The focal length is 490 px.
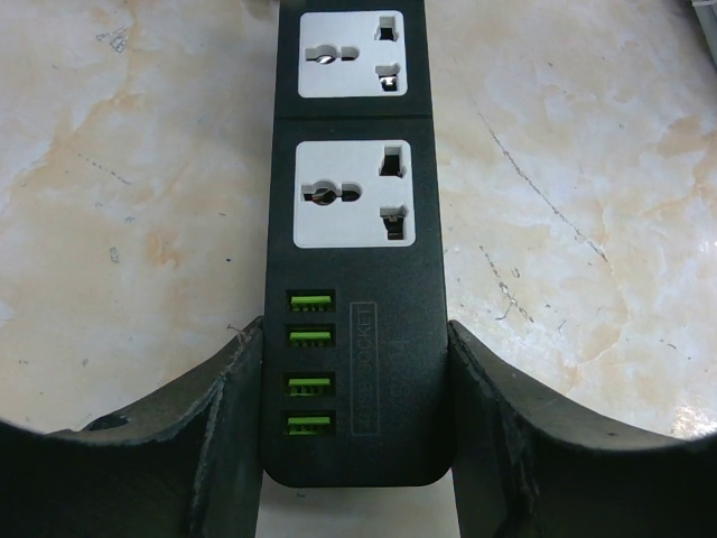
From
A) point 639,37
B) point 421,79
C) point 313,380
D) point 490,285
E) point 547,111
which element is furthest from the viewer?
point 639,37

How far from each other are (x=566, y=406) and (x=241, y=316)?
104 millimetres

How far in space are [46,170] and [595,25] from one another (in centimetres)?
23.4

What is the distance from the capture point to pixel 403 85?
0.149m

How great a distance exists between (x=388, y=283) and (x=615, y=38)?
0.578 ft

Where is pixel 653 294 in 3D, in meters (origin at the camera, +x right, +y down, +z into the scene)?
(0.109, 0.009, 0.178)

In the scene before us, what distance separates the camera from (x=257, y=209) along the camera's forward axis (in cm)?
16.9

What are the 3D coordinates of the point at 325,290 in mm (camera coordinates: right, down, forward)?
(-9, 6, 129)

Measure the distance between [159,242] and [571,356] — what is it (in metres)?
0.145

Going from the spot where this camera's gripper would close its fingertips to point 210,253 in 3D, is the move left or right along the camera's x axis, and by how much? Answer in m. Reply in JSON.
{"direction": "left", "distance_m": 0.050}

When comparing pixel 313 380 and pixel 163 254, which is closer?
pixel 313 380

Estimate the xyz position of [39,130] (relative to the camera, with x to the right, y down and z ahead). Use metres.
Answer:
(-0.112, -0.048, 0.168)

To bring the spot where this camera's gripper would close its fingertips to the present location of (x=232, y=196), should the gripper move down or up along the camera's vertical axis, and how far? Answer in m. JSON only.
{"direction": "up", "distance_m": 0.045}

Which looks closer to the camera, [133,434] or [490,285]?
[133,434]

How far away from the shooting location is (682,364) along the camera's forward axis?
0.561 ft

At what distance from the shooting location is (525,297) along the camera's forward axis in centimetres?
17.1

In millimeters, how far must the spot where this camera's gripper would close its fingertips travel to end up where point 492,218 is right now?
70

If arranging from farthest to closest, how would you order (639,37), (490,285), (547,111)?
1. (639,37)
2. (547,111)
3. (490,285)

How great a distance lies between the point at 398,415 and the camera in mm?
119

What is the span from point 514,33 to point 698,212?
10.7 centimetres

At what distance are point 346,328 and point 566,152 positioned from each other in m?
0.126

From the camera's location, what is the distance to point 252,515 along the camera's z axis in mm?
114

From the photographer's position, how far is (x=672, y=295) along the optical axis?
7.05 inches

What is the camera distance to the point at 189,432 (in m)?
0.072

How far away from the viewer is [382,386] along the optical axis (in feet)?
0.398

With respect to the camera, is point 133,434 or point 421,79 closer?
point 133,434

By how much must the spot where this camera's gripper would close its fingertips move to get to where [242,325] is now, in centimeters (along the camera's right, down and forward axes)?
(-3.7, -0.1, 0.6)
